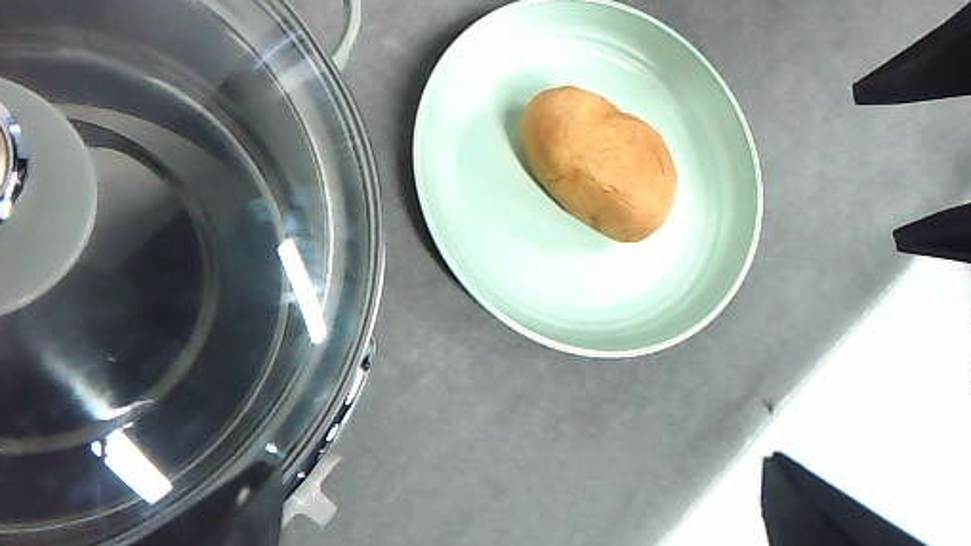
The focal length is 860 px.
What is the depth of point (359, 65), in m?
0.462
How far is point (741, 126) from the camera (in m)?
0.509
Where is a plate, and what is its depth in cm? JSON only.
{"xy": [493, 224], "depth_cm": 46.5}
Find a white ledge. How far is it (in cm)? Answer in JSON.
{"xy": [851, 466], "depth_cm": 50.5}
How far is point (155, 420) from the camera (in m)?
0.355
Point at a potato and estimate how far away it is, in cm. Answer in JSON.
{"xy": [601, 159], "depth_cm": 44.1}
